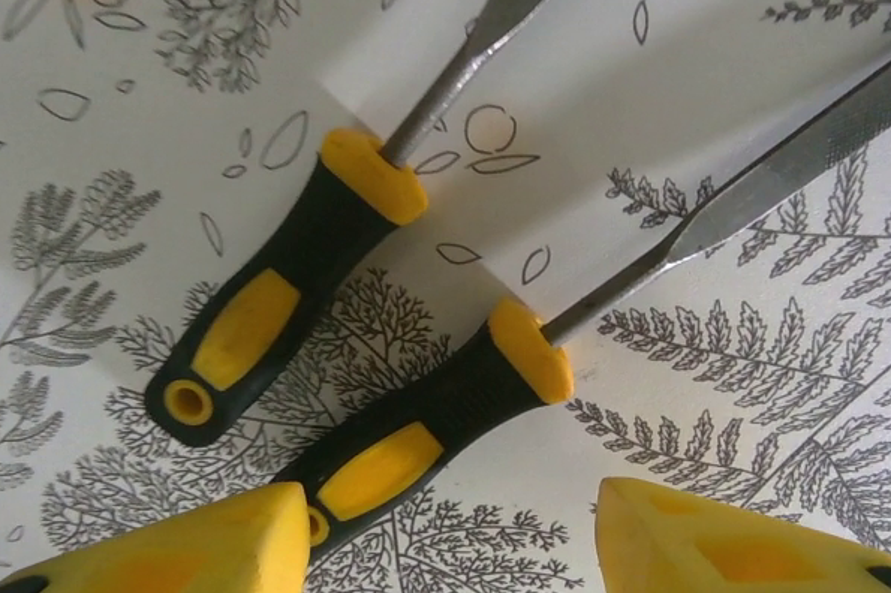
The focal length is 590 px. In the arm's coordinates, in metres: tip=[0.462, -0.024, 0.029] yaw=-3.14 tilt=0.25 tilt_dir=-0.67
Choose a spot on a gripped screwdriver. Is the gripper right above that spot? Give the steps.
Gripped screwdriver: at (363, 193)
Spot straight below the gripper: (465, 465)
Error right in the picture ≈ -0.012 m
Error up in the picture ≈ 0.050 m
Picture right, in the arm's axes = (cos(yaw), sin(yaw)) = (cos(-3.14), sin(-3.14)) = (-1.000, -0.002)
Picture up, in the arm's axes = (-sin(yaw), cos(yaw)) = (0.002, -1.000)
Move = error right · picture right + error up · picture up = -0.012 · (-1.000, -0.002) + 0.050 · (0.002, -1.000) = (0.012, -0.050) m
Goal = tip + move = (0.462, -0.024) + (0.012, -0.050) = (0.474, -0.074) m
Distance to move = √(0.012² + (-0.050)²) = 0.051 m
Lined up (within 0.02 m)? 0.051 ≥ 0.02, so no
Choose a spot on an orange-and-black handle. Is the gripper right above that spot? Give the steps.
Orange-and-black handle: at (393, 445)
Spot straight below the gripper: (465, 465)
Error right in the picture ≈ -0.009 m
Error up in the picture ≈ 0.012 m
Picture right, in the arm's axes = (cos(yaw), sin(yaw)) = (cos(-3.14), sin(-3.14)) = (-1.000, -0.002)
Picture up, in the arm's axes = (-sin(yaw), cos(yaw)) = (0.002, -1.000)
Move = error right · picture right + error up · picture up = -0.009 · (-1.000, -0.002) + 0.012 · (0.002, -1.000) = (0.009, -0.012) m
Goal = tip + move = (0.462, -0.024) + (0.009, -0.012) = (0.471, -0.036) m
Distance to move = √(0.009² + (-0.012)²) = 0.015 m
Lined up (within 0.02 m)? 0.015 < 0.02, so yes
